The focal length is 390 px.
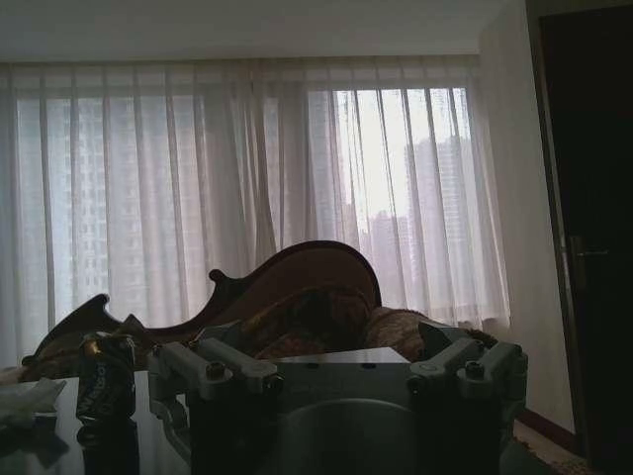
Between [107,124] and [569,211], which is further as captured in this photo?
[107,124]

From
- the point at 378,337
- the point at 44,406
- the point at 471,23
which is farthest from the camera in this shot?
the point at 471,23

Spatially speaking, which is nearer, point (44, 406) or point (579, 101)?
point (44, 406)

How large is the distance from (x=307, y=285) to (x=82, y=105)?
74.34 inches

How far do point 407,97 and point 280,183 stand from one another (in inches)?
42.61

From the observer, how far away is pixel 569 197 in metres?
1.66

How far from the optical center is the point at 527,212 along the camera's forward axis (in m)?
1.92

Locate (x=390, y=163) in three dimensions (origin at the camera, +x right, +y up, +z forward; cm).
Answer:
(52.9, 51.9, 262.9)

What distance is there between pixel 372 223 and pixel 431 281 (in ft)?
1.82

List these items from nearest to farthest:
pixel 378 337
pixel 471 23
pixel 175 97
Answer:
pixel 378 337 → pixel 471 23 → pixel 175 97

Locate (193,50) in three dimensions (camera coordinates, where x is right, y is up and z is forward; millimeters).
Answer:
(-713, 1132, 2296)

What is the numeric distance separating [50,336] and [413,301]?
2.04 m

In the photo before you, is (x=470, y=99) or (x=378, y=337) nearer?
(x=378, y=337)

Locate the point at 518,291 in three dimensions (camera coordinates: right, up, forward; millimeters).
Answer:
(1104, -276, 2057)

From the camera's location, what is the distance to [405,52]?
2492mm

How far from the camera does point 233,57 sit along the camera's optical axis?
242.0 centimetres

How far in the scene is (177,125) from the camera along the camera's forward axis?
8.163ft

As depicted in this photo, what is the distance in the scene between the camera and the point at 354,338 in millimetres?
1590

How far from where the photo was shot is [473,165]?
269.7cm

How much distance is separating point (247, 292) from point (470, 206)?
1.69 m

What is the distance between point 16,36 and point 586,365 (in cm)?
318.1

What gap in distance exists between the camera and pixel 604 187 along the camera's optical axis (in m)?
1.64

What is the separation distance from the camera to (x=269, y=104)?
259.1 cm
